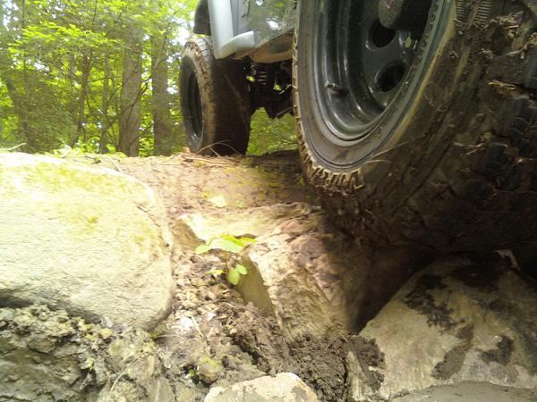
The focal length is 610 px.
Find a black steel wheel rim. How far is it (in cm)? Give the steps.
Position in the image: (195, 108)
Endpoints: (192, 73), (198, 141)
Span in pixels = sqrt((198 - 192)**2 + (141 - 73)**2) = 68 px
True span ~ 43.0 cm
Distance = focal length * true span / span in pixels = 610 * 43.0 / 68 = 385.7 cm
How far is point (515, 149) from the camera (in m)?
1.524
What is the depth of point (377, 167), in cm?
169.0
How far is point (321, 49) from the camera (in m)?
2.045
